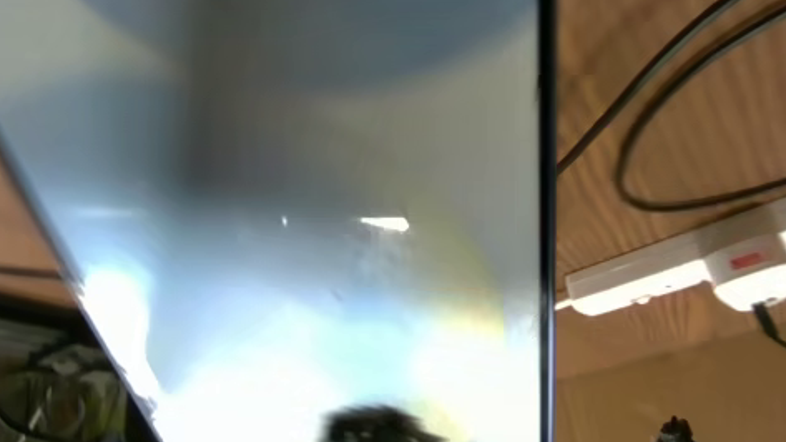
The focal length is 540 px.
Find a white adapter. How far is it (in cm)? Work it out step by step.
Position in the image: (735, 253)
Edge pixels: (708, 224), (738, 309)
Apparent size = √((738 - 708)² + (309 - 224)²) = 90 px
Actual size ≈ 6.2 cm
Depth = focal length · actual size / apparent size = 540 · 6.2 / 90 = 37.2 cm
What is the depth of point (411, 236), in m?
0.076
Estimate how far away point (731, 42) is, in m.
0.223
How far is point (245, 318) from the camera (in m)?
0.085
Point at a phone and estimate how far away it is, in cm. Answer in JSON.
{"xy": [270, 128], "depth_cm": 6.8}
